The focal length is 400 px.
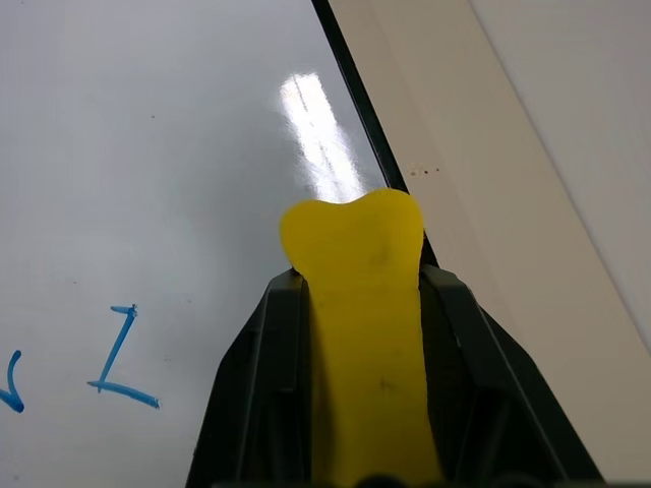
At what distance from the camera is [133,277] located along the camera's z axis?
12.2 centimetres

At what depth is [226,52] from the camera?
131 mm

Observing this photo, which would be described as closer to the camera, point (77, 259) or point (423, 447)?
point (423, 447)

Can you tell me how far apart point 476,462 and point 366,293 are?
0.036 meters

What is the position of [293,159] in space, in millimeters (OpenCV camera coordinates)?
(-9, -26, 125)

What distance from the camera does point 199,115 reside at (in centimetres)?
12.9

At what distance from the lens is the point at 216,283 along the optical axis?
4.74 inches

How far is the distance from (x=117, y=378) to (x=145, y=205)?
0.173ft

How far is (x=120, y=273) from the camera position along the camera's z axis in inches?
4.81

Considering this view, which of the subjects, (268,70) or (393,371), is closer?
(393,371)

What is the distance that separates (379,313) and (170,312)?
68mm

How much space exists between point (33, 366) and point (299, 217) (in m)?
0.096

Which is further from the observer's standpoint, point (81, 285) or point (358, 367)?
point (81, 285)

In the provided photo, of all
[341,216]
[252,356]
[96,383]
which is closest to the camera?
[252,356]

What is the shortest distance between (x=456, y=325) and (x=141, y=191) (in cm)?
10.2

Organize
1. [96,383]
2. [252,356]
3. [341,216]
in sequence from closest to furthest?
[252,356], [341,216], [96,383]

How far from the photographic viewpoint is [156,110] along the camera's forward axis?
13.0 centimetres

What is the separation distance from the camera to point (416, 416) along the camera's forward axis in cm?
7.9

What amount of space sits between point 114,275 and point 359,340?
0.082 metres

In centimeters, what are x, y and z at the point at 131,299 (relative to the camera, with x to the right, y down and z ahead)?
(-5.7, 1.7, 12.1)

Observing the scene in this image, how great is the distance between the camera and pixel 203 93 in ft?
0.426

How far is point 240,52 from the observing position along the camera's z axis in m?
0.131

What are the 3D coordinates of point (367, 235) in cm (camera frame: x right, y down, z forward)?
(1.0, -0.2, 8.9)
